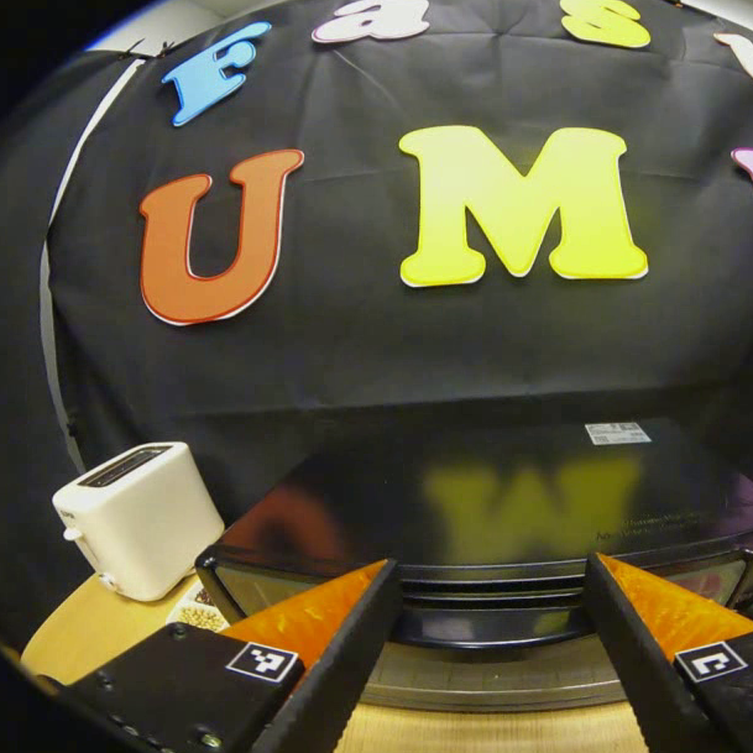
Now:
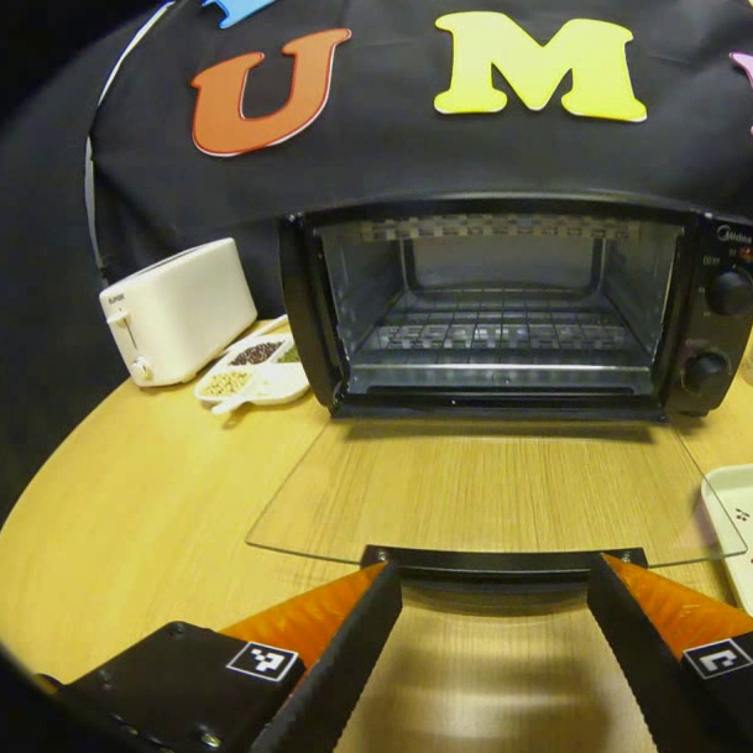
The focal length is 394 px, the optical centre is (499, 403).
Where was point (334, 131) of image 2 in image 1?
[289, 305]
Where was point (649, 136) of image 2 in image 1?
[651, 298]
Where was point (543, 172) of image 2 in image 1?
[533, 364]
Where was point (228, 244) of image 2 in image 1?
[183, 451]
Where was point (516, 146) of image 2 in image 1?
[499, 331]
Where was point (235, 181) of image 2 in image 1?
[189, 359]
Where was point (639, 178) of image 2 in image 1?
[644, 357]
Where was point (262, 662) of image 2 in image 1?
on the gripper
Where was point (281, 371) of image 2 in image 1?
hidden
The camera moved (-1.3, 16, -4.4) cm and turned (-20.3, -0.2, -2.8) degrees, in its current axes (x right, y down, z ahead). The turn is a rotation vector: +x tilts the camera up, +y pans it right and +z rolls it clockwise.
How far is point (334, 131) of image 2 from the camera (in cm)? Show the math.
Same point in image 1: (289, 305)
Lens distortion: too large to triangulate
Estimated depth ≈ 41.3 cm
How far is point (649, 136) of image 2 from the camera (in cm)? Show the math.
Same point in image 1: (651, 298)
Lens distortion: too large to triangulate
Estimated depth ≈ 44.0 cm
